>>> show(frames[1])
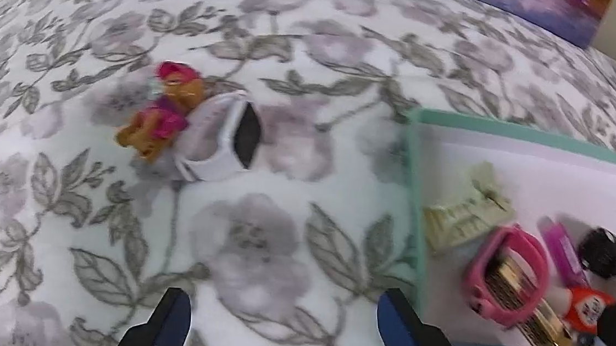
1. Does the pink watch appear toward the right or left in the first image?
Right
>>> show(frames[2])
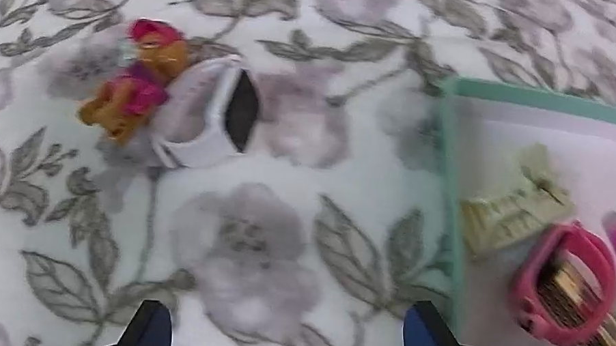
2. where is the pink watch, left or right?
Right
